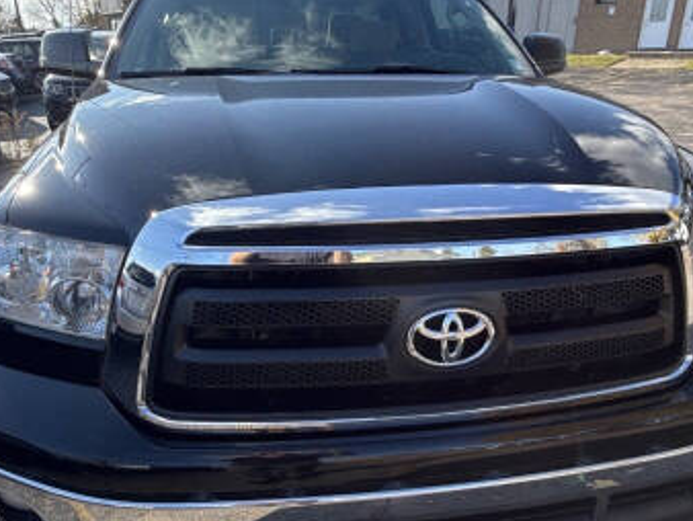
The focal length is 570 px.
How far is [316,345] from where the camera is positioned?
117 cm

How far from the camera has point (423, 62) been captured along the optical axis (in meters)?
2.28

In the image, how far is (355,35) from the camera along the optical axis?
2.37 m

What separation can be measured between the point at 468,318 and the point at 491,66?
152 cm

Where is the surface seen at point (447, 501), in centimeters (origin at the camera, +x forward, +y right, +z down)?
(118, 20, 47)

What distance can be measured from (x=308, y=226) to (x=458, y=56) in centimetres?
161

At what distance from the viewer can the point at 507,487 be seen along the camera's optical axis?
1.20m

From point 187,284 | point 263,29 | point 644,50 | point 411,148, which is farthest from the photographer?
point 644,50

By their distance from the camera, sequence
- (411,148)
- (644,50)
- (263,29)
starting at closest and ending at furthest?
1. (411,148)
2. (263,29)
3. (644,50)

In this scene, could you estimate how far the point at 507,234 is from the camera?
1172 mm

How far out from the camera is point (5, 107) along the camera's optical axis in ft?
29.2

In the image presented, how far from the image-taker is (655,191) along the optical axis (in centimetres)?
130

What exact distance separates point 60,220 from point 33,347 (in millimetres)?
273

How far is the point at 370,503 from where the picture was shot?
114 cm

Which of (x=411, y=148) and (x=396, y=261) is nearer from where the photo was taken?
(x=396, y=261)

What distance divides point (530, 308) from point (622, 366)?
0.29 metres

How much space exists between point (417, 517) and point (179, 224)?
2.44 ft

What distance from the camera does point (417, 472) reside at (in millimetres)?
1149

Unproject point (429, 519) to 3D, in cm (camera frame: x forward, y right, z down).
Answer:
(119, 16, 51)

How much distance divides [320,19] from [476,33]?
0.73 metres

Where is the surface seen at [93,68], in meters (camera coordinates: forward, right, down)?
(2.56, -1.18, -0.90)

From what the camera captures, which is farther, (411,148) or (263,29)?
(263,29)
